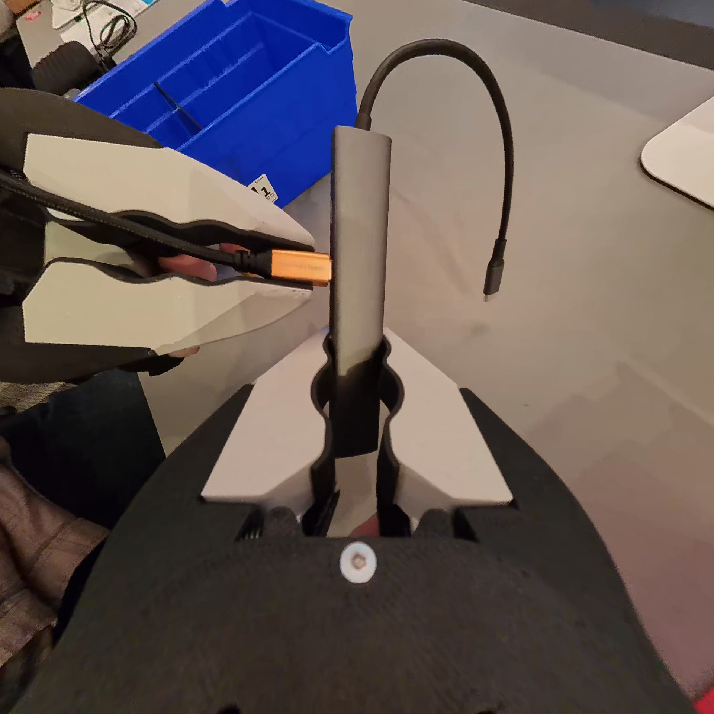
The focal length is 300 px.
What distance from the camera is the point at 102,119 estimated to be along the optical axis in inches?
3.78

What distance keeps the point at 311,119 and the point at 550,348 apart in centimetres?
28.5

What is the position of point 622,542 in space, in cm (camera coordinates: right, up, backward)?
(14.7, -10.2, -16.5)

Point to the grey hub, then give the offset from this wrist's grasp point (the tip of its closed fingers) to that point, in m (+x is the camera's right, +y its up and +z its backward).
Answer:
(361, 231), offset (0.001, 0.031, 0.042)

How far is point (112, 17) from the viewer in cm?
74.2

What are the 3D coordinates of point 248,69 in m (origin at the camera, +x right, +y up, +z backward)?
(-0.135, 0.359, -0.373)

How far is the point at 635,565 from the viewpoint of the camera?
161 mm

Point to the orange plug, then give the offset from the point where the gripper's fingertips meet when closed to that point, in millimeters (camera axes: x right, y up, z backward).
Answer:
(301,266), offset (-20, 17, 47)

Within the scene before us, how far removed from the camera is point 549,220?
0.247m

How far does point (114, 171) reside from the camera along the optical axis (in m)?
0.096

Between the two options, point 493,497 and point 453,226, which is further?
point 453,226

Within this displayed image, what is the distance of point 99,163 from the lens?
0.096 metres

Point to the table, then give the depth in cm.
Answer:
[579, 386], 19.8 cm

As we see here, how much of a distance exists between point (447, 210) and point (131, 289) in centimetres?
26.3

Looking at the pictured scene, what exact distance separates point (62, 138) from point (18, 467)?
342 mm

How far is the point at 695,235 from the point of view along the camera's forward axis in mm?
214

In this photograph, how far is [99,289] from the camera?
3.85 inches

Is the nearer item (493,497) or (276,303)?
(493,497)

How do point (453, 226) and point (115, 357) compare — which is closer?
point (115, 357)

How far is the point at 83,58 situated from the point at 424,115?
0.736 meters
